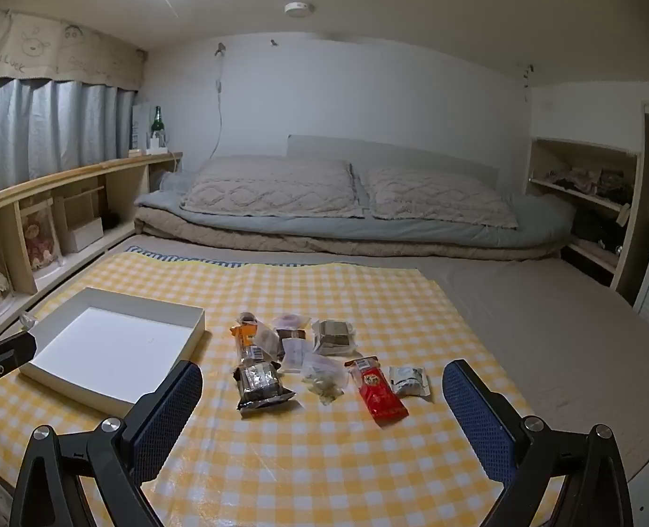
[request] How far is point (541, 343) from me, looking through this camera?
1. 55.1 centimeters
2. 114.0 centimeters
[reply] 1.
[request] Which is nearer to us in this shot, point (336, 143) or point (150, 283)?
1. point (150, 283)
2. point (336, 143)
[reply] 1.
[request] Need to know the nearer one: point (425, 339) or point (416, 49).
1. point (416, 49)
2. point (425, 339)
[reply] 2.
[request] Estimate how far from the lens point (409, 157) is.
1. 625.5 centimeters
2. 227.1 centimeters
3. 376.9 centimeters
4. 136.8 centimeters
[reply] 4.
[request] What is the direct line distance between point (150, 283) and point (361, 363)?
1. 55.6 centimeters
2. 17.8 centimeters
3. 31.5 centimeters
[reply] 1.
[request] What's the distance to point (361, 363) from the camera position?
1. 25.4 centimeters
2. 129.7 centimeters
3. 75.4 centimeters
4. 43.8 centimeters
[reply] 4.
